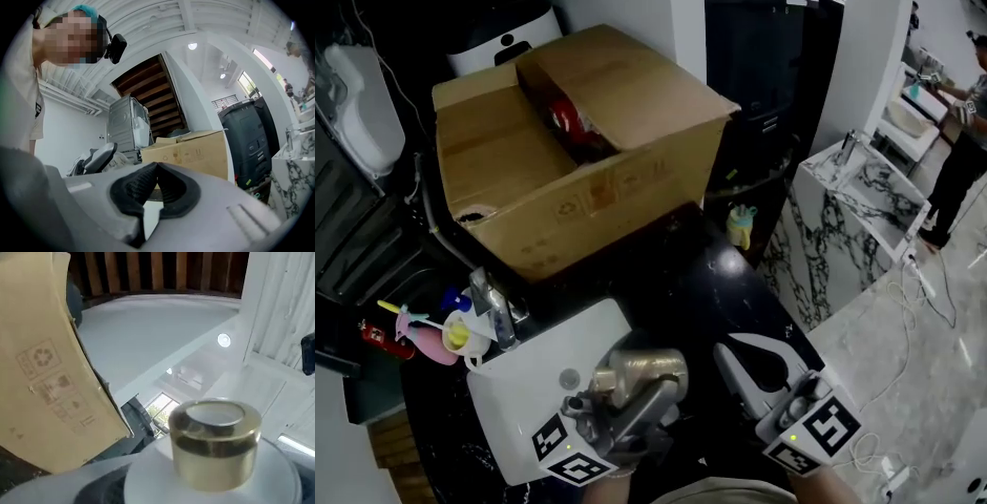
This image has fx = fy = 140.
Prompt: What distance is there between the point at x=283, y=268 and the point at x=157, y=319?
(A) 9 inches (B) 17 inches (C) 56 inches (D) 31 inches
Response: C

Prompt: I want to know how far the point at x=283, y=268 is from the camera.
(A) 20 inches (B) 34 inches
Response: B

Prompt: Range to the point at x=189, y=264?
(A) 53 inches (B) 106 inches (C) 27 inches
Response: A

